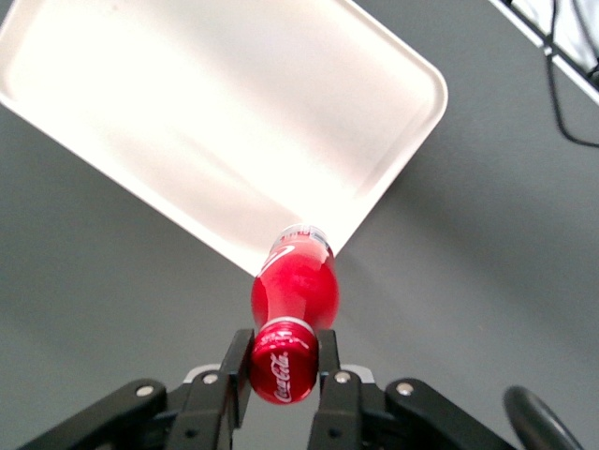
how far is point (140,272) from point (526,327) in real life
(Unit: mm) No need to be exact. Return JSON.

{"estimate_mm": 416}

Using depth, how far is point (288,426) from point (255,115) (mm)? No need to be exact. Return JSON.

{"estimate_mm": 345}

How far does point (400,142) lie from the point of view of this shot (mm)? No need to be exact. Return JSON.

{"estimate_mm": 344}

